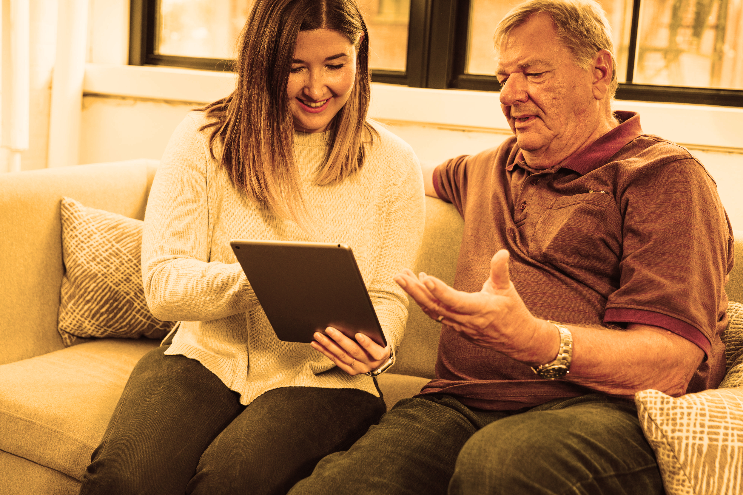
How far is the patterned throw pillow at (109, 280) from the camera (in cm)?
175.8
